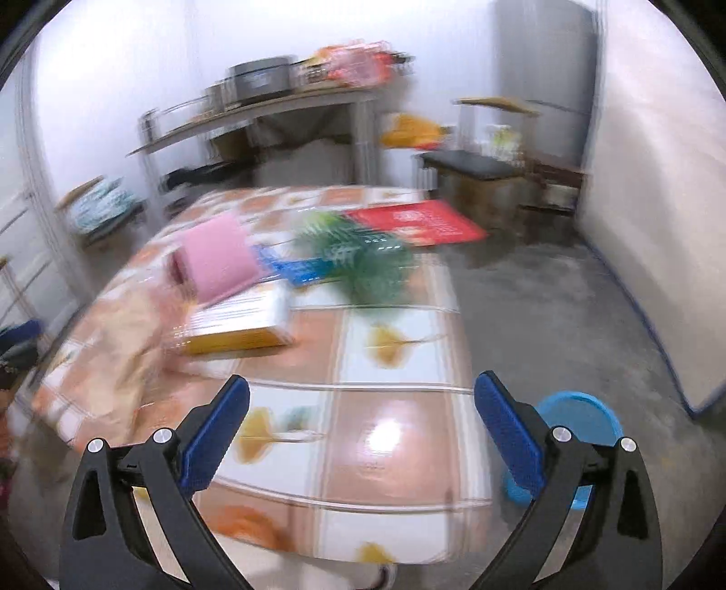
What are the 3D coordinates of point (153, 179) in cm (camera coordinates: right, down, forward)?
(-105.7, -61.7, 105.5)

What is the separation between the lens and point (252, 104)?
33.17 inches

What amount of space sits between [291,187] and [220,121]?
2.033ft

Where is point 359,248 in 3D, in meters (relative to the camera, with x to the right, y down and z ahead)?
(0.000, -0.049, 0.267)

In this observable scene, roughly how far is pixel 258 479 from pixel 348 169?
5.215 ft

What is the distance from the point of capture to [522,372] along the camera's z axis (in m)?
0.724

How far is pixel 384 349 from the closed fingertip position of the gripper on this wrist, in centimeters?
12.4

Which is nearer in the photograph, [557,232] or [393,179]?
[557,232]

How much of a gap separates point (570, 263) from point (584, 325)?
0.446 m

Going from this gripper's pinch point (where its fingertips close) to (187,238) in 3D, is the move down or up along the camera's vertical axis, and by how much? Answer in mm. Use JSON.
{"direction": "up", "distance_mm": 107}

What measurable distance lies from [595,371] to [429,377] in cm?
86.8

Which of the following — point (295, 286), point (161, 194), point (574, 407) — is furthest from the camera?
point (161, 194)

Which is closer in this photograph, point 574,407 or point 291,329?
point 291,329

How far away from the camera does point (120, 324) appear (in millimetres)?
228

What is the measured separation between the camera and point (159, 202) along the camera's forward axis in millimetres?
1144

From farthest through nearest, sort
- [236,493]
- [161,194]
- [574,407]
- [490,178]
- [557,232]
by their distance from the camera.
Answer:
[557,232] → [161,194] → [490,178] → [574,407] → [236,493]

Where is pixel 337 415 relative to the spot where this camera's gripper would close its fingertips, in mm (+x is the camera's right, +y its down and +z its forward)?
(-18, 53, 76)

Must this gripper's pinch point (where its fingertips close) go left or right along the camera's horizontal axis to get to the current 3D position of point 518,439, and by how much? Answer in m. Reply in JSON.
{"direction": "right", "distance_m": 0.049}

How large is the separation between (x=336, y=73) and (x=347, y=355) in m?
1.104

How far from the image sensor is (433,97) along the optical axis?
66.83 inches

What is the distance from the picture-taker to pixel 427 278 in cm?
32.9

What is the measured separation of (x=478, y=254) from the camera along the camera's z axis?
1.193 m

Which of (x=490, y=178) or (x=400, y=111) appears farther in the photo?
(x=400, y=111)

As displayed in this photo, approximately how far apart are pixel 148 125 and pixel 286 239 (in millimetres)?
1260

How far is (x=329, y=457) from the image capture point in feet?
0.589

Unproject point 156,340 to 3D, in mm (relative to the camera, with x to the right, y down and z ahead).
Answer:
(-215, 42, 238)

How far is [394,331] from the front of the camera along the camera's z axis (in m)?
0.266
